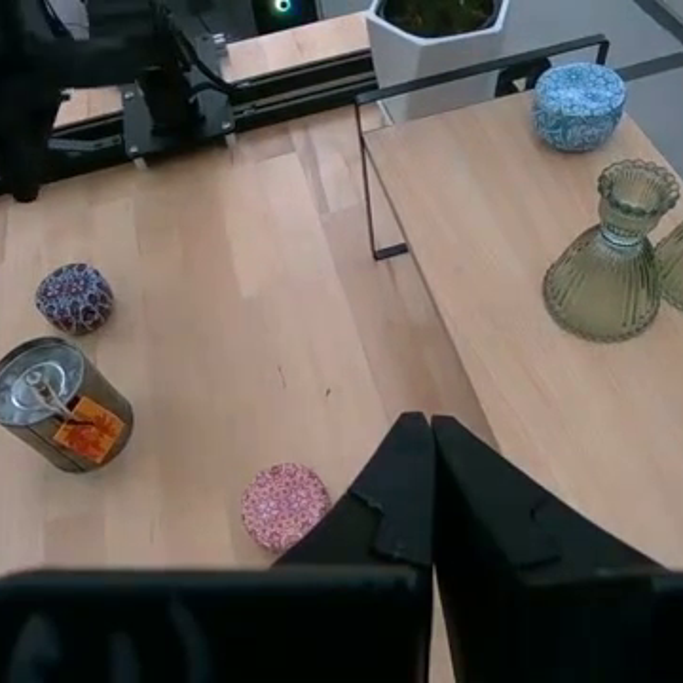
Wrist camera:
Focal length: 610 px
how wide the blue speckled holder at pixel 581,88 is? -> To grasp the blue speckled holder at pixel 581,88, the gripper must open about 5.9 centimeters.
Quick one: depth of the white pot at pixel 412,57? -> The camera is separated from the white pot at pixel 412,57 by 55.7 centimeters.
